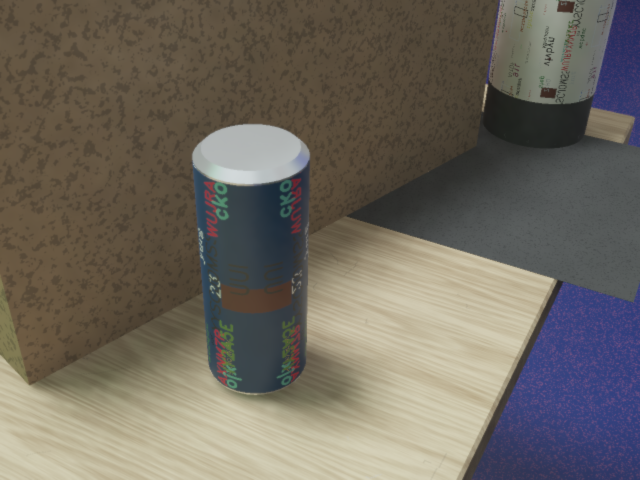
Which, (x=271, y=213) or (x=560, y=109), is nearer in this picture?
(x=271, y=213)

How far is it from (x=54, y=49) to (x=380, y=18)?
22.1cm

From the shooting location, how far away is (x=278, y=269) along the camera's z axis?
0.360 m

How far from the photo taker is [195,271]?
1.519ft

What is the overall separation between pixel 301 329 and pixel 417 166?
237 millimetres

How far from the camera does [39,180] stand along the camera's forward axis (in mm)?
360

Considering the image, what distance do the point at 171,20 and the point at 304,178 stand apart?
106 millimetres

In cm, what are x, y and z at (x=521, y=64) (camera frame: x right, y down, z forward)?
(15.9, -13.9, 61.4)

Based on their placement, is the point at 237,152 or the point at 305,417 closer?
the point at 237,152

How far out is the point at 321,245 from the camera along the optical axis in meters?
0.521

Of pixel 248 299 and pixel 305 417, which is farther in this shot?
pixel 305 417

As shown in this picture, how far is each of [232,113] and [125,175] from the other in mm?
72

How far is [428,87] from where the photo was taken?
0.558 metres

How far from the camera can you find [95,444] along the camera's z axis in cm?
37.7

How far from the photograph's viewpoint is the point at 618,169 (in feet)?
2.024

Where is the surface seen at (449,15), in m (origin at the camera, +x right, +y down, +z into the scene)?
(0.090, -0.156, 0.540)

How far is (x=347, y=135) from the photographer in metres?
0.514

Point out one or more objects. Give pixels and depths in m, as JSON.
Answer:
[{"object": "can", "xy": [254, 254], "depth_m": 0.351}]
